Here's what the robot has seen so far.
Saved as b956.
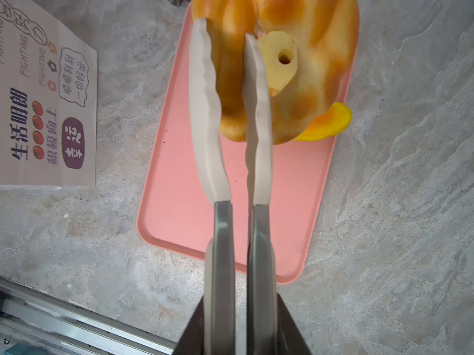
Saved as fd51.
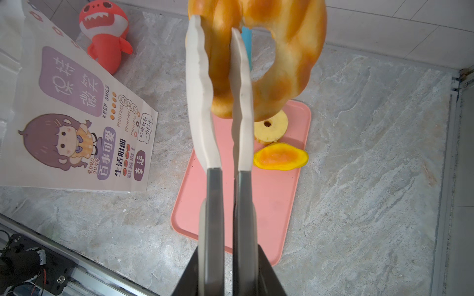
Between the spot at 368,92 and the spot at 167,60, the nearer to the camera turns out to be the spot at 368,92.
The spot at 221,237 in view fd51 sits 2.8 in from the camera.
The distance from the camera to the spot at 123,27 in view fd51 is 19.7 in.
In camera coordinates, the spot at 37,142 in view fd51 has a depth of 8.3 in.
